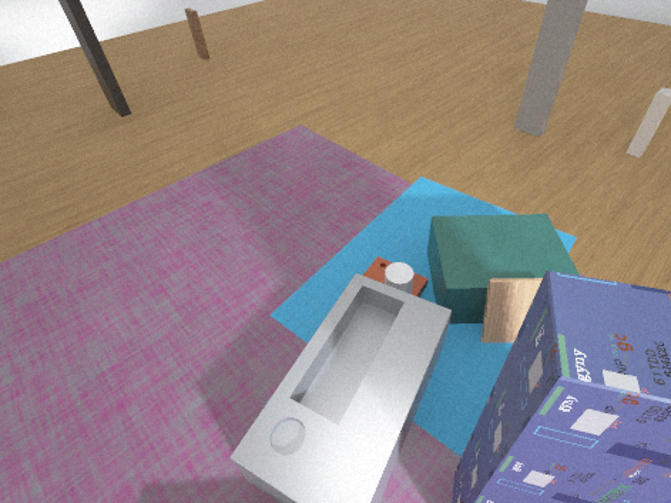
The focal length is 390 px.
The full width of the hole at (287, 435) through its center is 2.6 cm.
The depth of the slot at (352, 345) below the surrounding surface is 2.6 cm.
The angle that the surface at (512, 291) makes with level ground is 73°.
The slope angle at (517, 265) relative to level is 0°.
